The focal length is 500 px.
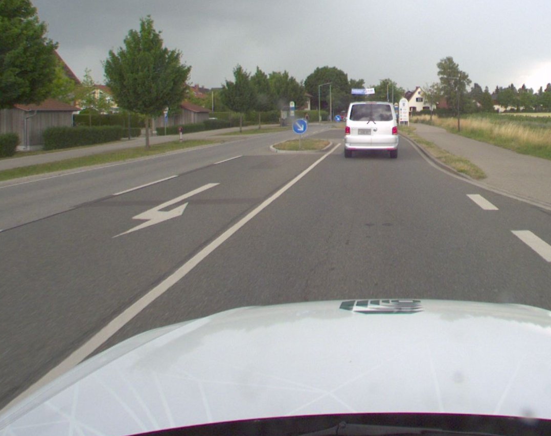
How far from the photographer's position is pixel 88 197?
10783mm

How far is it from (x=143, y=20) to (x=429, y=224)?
26539 millimetres

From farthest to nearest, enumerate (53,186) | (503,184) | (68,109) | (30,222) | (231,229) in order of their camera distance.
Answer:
(68,109) → (53,186) → (503,184) → (30,222) → (231,229)

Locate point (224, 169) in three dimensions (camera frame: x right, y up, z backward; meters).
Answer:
(-1.32, 1.38, -14.53)

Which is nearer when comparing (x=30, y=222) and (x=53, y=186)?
(x=30, y=222)

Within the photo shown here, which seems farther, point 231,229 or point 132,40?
point 132,40

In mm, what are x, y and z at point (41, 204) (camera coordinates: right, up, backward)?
(-4107, 350, -10187)

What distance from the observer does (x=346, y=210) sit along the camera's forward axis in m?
7.91

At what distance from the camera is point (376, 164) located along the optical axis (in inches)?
620

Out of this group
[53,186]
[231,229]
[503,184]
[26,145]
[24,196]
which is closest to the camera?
[231,229]

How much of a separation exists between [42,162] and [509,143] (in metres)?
21.5

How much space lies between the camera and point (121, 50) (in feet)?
94.8

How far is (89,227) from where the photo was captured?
7736 mm

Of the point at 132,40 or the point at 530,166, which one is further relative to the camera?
the point at 132,40

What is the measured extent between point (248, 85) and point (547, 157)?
3582 centimetres

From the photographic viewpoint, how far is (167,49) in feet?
94.7

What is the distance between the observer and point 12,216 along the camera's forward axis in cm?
902

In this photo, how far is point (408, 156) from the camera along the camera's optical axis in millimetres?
17048

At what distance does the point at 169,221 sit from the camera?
7800 millimetres

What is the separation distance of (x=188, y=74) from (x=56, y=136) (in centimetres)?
878

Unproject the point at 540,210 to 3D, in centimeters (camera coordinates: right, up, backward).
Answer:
(413, 5, -725)

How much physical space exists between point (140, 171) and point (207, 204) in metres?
6.74

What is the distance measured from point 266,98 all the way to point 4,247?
4926cm
